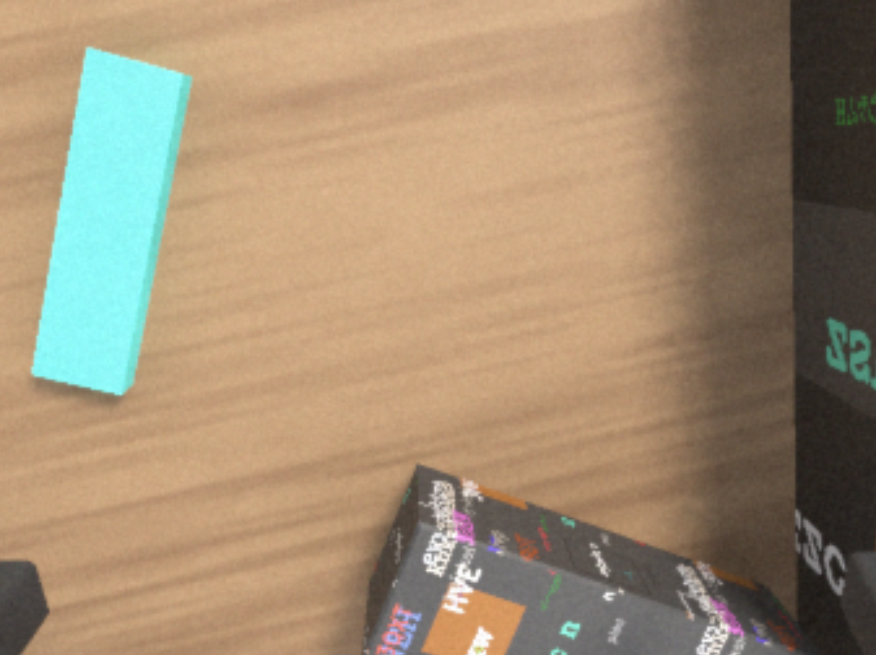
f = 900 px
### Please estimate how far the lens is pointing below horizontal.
78 degrees.

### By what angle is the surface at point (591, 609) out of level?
0 degrees.

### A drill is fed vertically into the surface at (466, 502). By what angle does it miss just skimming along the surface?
0 degrees.

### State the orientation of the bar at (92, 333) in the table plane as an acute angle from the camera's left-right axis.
75 degrees.

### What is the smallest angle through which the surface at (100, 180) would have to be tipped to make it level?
0 degrees.

